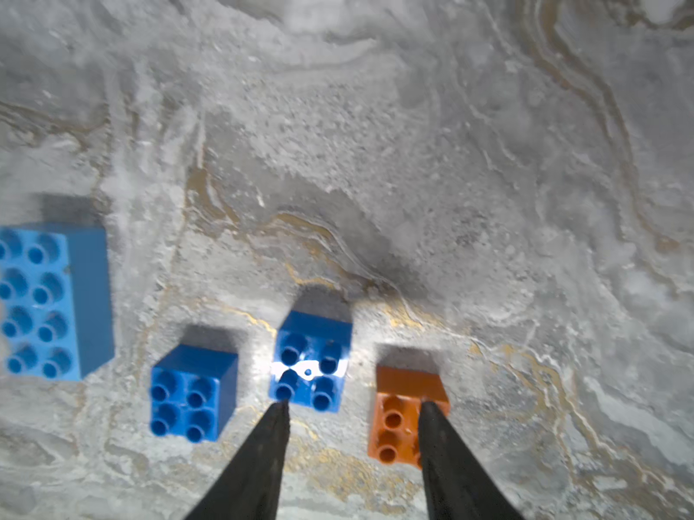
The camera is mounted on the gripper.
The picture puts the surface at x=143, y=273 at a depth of 14.4 centimetres.
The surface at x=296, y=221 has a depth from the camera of 13.3 centimetres.
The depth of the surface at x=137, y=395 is 15.8 centimetres.
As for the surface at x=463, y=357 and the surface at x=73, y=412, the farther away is the surface at x=73, y=412.
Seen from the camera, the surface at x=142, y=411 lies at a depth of 15.9 centimetres.
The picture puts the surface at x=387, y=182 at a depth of 12.6 centimetres.
